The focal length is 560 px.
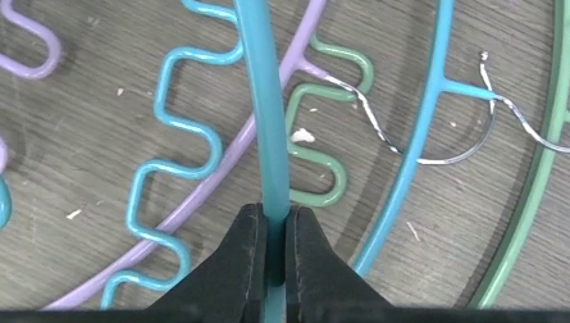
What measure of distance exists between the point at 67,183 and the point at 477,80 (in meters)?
0.189

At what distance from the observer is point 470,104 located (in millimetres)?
248

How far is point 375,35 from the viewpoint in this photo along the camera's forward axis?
0.809 feet

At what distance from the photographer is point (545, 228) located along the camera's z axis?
24.9cm

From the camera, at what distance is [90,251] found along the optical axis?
246 mm

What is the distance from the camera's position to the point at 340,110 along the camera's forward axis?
0.809ft

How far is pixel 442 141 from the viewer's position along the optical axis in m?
0.248

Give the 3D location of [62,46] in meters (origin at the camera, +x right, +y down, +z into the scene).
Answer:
(-0.099, -0.051, 0.245)

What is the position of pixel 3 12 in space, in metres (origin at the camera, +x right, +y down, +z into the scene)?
(-0.116, -0.061, 0.225)

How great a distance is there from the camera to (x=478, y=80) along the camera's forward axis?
248 mm

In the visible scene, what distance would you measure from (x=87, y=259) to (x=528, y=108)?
0.683ft

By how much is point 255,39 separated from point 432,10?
0.501ft

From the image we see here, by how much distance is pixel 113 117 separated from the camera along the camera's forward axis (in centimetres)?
24.6

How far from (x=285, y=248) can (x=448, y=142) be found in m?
0.154

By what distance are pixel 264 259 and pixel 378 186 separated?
149 mm

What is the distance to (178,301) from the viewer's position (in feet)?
0.271

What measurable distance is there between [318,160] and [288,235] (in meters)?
0.128

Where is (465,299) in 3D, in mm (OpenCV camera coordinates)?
(81, 62, 249)
